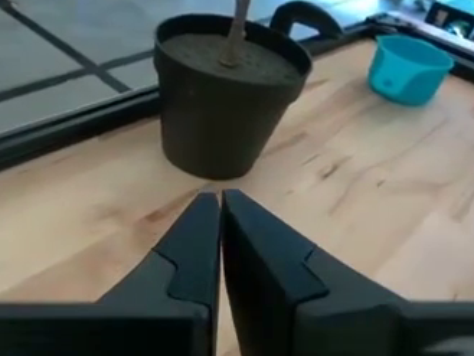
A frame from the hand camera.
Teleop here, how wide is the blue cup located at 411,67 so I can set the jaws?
Approximately 7 centimetres.
